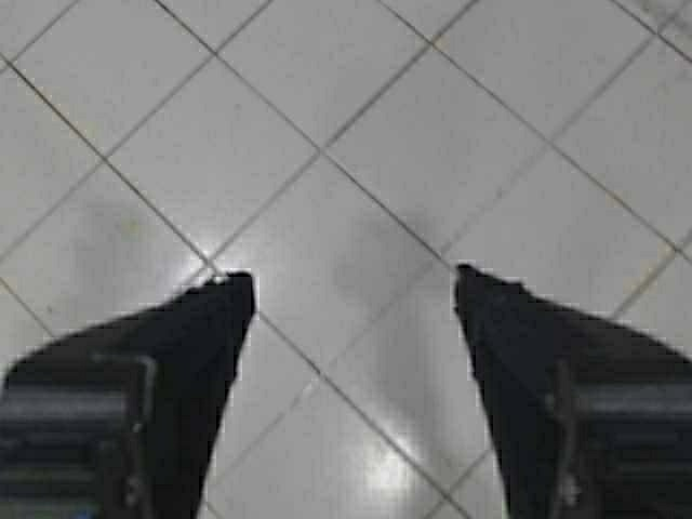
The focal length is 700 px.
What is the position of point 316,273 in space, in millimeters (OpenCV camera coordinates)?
(-100, 48, 1180)

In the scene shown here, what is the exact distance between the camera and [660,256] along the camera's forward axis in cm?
116.6

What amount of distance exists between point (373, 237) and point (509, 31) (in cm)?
43.9

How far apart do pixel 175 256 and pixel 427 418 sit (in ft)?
1.664

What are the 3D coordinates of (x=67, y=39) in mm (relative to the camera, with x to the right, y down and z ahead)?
(-556, -371, 1253)

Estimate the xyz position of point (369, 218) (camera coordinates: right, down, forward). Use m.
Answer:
(-0.011, -0.044, 1.190)

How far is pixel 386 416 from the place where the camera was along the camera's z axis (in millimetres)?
1144

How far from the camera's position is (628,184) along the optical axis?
118.5cm

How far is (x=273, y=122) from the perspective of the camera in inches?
48.05

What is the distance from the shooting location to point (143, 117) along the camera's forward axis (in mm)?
1234

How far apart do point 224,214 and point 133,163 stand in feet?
0.622

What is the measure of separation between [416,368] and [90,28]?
84.0cm

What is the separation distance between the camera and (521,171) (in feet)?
3.920

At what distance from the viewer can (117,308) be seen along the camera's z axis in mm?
1194

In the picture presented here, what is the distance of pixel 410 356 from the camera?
1.156 meters

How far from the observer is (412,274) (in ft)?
3.855

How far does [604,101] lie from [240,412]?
0.817 m

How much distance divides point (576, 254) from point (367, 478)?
50.8 centimetres
